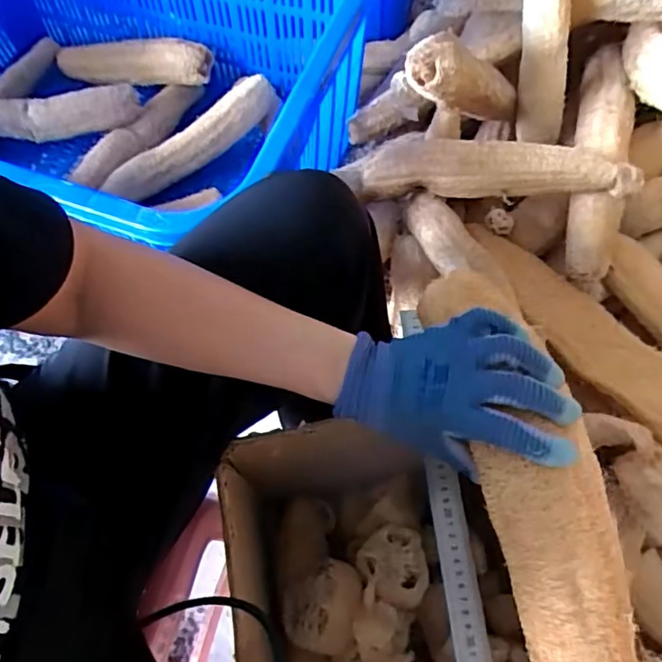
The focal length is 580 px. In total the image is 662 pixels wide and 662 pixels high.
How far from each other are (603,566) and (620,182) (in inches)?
21.73

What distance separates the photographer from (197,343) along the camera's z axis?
0.418 metres

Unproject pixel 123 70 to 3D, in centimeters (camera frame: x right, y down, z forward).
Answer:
(-37.3, -46.9, 104.9)

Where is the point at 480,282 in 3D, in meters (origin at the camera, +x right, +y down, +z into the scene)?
(0.117, -0.038, 0.454)

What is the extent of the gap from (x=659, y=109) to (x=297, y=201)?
633 mm

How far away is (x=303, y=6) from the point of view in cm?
91.9

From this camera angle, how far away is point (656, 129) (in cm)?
88.2

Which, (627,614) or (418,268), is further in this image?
(418,268)

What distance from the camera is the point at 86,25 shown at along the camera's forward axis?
1.117 m

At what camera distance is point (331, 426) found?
552 millimetres

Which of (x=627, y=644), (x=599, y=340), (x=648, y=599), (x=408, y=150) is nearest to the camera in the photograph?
(x=627, y=644)

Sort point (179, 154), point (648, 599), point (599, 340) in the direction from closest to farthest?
point (648, 599)
point (599, 340)
point (179, 154)

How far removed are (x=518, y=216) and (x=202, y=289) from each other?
1.927 feet

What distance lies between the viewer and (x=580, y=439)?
1.266 feet

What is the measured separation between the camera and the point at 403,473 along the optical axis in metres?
0.757

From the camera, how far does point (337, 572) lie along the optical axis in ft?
1.979

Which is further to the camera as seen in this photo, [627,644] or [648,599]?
[648,599]

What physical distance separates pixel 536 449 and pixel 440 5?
774 millimetres

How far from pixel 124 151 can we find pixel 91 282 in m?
0.724

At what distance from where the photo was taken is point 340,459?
25.14 inches

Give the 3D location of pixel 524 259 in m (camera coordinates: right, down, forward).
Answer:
(0.267, -0.098, 0.801)

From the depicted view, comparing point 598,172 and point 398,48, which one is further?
point 398,48

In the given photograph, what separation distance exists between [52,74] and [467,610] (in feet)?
3.807
